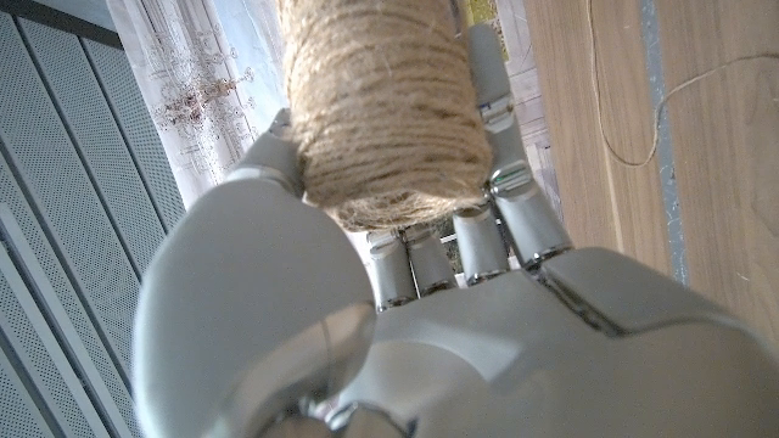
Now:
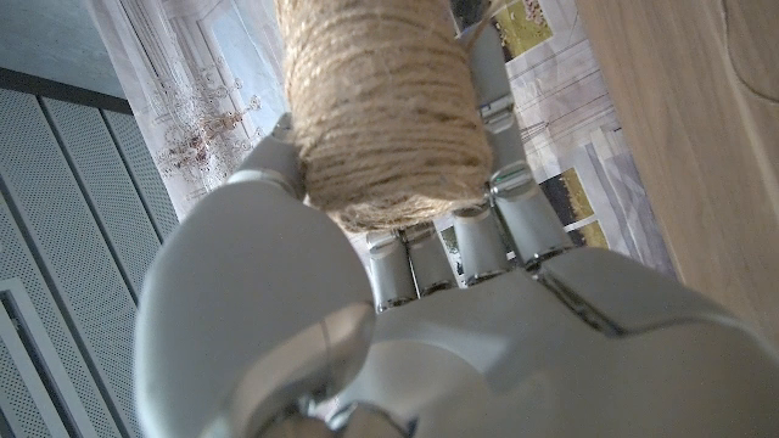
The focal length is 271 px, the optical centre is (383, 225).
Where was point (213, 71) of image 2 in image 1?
[211, 37]
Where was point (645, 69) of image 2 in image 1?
[564, 108]
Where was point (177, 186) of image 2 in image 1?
[172, 140]
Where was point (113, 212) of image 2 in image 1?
[96, 148]
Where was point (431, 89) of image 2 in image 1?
moved
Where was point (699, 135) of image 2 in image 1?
[587, 167]
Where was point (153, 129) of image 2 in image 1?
[150, 83]
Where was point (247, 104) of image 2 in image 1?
[241, 74]
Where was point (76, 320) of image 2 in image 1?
[63, 249]
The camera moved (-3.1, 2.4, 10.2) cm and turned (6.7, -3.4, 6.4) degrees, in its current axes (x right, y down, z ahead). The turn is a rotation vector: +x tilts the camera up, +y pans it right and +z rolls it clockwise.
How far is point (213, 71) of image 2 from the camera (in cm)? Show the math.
Match in image 1: (211, 37)
Lens distortion: small, but non-square pixels can throw off triangulation
Depth ≈ 55.0 cm
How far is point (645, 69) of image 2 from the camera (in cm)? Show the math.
Match in image 1: (564, 108)
Lens distortion: small, but non-square pixels can throw off triangulation
Depth ≈ 35.2 cm
